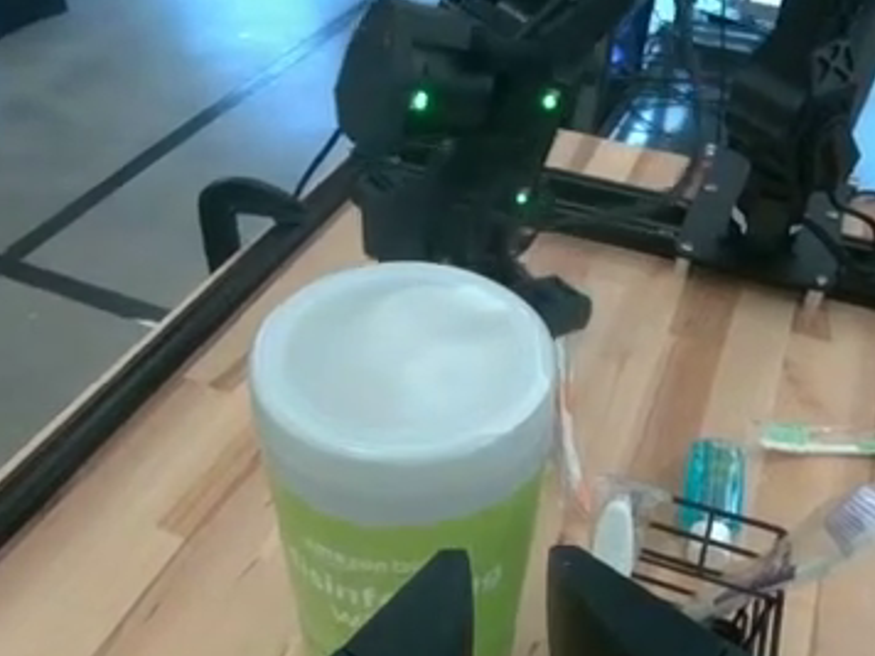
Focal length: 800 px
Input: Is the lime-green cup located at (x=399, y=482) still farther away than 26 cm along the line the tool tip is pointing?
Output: No
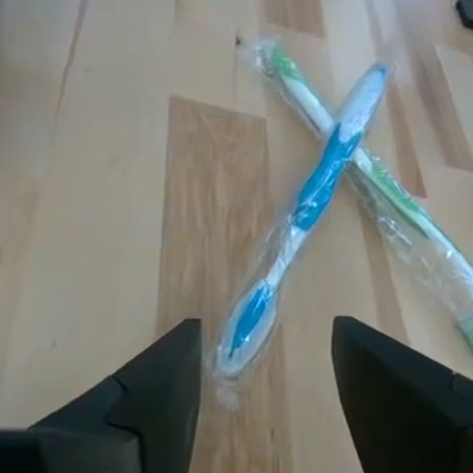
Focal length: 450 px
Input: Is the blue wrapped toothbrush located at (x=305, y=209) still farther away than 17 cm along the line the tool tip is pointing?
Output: No
